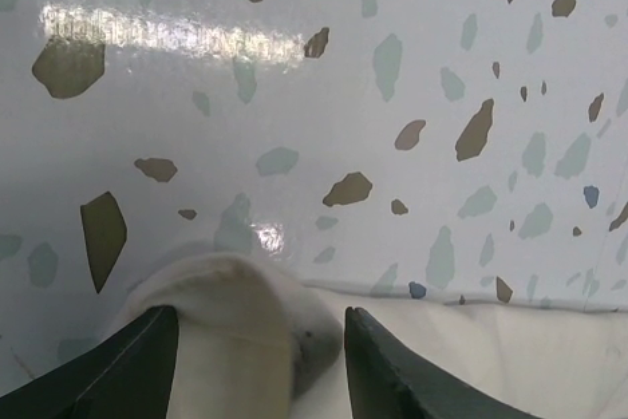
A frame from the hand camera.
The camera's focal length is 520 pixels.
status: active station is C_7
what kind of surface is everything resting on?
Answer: a glossy, pale terrazzo-patterned surface
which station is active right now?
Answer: station C_7
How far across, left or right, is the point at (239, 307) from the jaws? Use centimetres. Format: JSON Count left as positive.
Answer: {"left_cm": 0.6}
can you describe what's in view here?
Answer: a cream piece of fabric lies along the bottom of the view, with a raised fold between two dark gripper fingers. behind it is a shiny pale surface with a terrazzo-style pattern of brown, pale green and a few blue flecks. bright light reflects off the surface near the top left.
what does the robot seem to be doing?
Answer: it seems to be handling or folding a piece of fabric.
